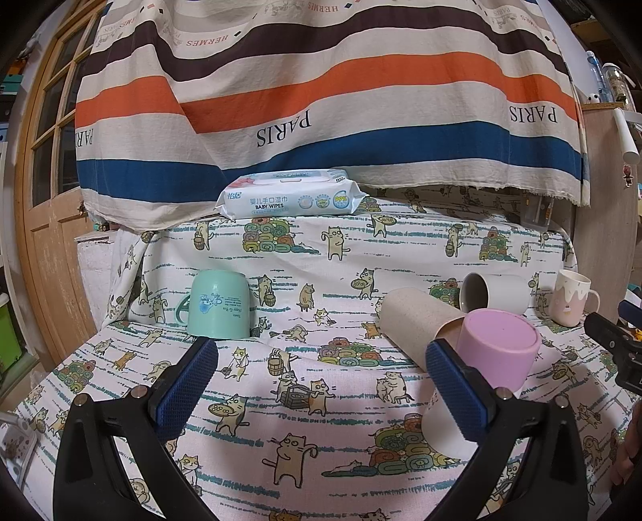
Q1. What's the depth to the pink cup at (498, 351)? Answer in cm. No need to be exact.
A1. 11 centimetres

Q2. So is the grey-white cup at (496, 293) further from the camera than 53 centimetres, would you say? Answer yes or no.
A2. no

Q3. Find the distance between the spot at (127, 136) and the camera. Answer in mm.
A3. 258 millimetres

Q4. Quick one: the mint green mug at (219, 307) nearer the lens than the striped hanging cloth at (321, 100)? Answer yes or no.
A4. yes

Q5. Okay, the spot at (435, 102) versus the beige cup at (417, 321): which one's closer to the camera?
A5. the beige cup at (417, 321)

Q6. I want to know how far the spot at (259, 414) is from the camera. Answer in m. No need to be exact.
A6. 0.19 metres

